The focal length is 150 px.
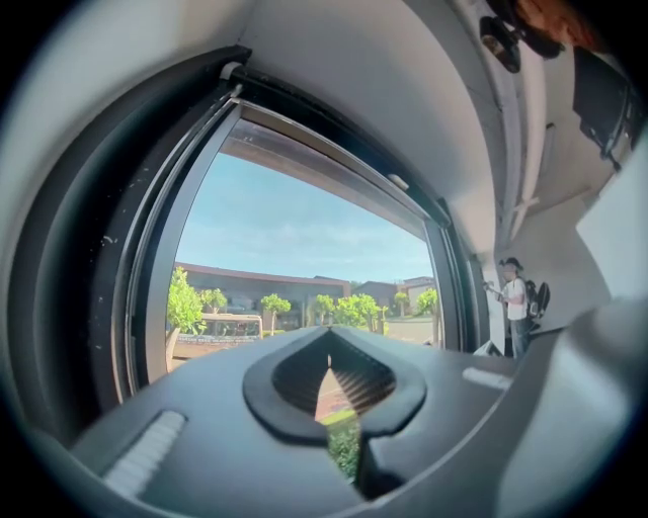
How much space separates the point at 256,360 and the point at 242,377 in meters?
0.01

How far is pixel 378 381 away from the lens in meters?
0.06

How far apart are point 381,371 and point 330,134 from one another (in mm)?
285

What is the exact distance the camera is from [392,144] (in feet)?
1.16

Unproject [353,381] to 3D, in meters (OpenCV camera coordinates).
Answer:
(0.018, 0.078, 0.079)

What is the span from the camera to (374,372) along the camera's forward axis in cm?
6.4

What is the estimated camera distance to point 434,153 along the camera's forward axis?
1.183 ft

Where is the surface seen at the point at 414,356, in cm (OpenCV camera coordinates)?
(4.4, 4.9, 6.1)

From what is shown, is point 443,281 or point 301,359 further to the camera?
point 443,281

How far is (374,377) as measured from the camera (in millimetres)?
64

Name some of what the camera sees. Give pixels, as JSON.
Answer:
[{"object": "person", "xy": [517, 305]}]

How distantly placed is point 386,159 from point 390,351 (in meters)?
0.33

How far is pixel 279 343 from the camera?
0.08 meters

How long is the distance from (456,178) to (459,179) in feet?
0.05

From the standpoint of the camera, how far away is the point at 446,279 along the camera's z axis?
0.49m

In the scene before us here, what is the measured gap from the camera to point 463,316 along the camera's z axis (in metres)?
0.42

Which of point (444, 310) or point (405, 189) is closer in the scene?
point (405, 189)
